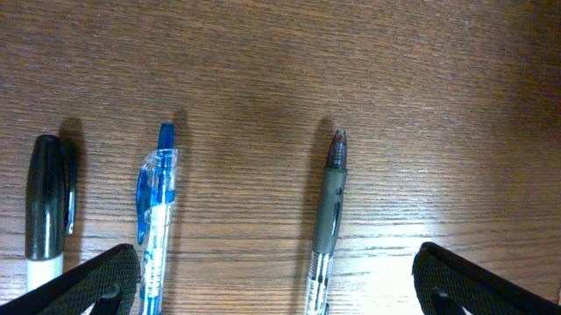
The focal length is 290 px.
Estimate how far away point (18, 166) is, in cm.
11.9
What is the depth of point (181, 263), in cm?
13.4
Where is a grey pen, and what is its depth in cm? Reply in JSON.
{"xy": [330, 206], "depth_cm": 12.6}
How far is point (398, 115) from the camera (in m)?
0.133
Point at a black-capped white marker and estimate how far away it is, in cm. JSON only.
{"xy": [43, 206], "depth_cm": 11.0}
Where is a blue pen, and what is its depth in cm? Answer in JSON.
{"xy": [155, 210], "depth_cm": 11.8}
